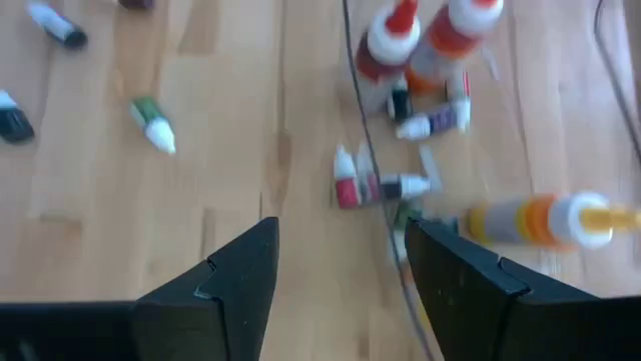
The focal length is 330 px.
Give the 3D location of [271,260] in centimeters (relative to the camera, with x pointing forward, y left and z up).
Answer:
(9.0, 1.3, -2.2)

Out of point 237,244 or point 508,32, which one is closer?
point 237,244

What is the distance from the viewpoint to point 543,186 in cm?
27.8

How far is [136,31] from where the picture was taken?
275mm

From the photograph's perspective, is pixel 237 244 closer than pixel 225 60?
Yes

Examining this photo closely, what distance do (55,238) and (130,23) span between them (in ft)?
0.60

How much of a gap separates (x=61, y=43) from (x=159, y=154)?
128mm

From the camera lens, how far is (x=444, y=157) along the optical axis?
276 mm

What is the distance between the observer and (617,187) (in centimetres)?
28.3

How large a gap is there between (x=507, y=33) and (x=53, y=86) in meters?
0.40

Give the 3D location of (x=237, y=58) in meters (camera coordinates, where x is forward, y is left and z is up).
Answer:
(0.277, 0.069, 0.103)

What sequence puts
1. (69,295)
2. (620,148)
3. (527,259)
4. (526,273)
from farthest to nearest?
(620,148), (527,259), (69,295), (526,273)

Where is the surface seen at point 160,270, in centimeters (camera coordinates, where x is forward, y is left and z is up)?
(24.5, 11.9, -6.8)

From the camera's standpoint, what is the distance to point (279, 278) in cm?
25.0

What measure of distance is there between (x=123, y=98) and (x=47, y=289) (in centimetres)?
15.4

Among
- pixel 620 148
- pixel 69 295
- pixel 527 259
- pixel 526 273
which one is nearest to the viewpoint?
pixel 526 273

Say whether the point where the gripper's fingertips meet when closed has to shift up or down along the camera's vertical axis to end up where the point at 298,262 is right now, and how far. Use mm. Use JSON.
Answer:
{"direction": "down", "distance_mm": 45}

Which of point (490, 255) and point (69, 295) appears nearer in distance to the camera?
point (490, 255)

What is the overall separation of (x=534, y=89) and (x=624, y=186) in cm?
11.4

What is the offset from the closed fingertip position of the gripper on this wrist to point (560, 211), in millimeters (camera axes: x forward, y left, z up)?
(68, -122, 2)

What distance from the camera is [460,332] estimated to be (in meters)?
0.08

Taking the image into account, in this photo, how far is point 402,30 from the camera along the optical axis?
17.7cm

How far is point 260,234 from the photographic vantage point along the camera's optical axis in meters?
0.09

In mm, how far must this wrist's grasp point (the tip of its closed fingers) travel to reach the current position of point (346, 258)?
154

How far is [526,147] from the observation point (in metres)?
0.28

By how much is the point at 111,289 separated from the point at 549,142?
1.238 feet

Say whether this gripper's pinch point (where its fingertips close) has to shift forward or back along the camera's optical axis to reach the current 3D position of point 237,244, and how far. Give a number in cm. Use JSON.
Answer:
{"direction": "back", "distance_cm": 2.5}
